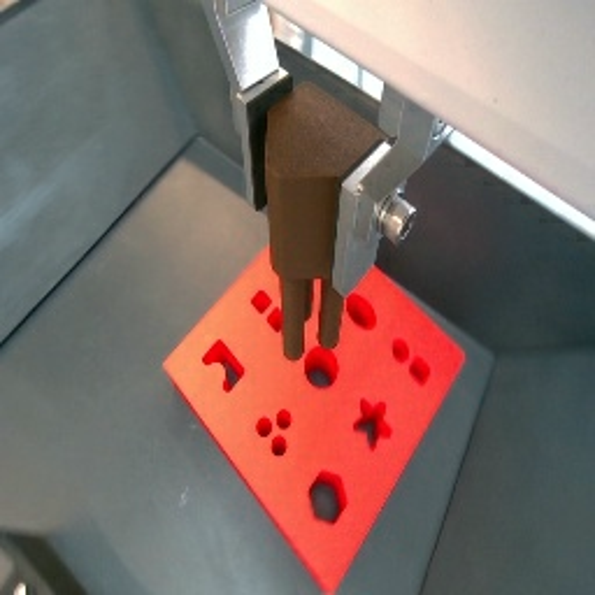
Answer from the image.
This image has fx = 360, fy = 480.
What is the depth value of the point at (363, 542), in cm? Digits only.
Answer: 36.6
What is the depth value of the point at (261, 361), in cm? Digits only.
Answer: 38.2
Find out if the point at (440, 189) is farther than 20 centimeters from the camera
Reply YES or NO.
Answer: YES
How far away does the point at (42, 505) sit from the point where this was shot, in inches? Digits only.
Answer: 14.5
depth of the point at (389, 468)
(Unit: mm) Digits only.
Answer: 346
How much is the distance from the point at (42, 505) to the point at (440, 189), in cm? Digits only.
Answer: 48.8
